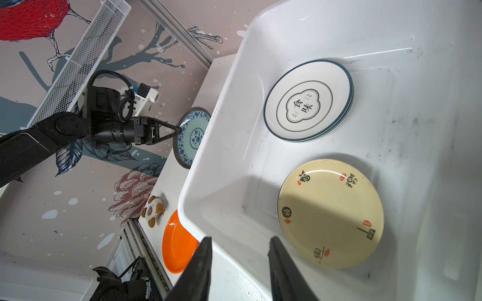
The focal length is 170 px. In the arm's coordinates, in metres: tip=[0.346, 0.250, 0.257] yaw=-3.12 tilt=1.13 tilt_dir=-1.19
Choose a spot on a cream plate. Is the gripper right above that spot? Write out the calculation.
Cream plate: at (329, 213)
Going straight down, the gripper lands at: (330, 250)
Gap right in the picture ~ 0.010 m
Gap up in the picture ~ 0.048 m
Picture right, in the arm's axes = (cos(yaw), sin(yaw)) = (cos(-3.12), sin(-3.12)) = (-1.000, -0.022)
Picture up, in the arm's axes = (-sin(yaw), cos(yaw)) = (0.022, -1.000)
Move = gap right * picture right + gap up * picture up = 0.010 * (-1.000, -0.022) + 0.048 * (0.022, -1.000) = (-0.009, -0.048) m
Target = tip + move = (0.346, 0.250) + (-0.009, -0.048) = (0.337, 0.202) m
Length of the move = sqrt((-0.009)**2 + (-0.048)**2) = 0.049 m
Lined up (within 0.02 m)? 0.049 >= 0.02, so no
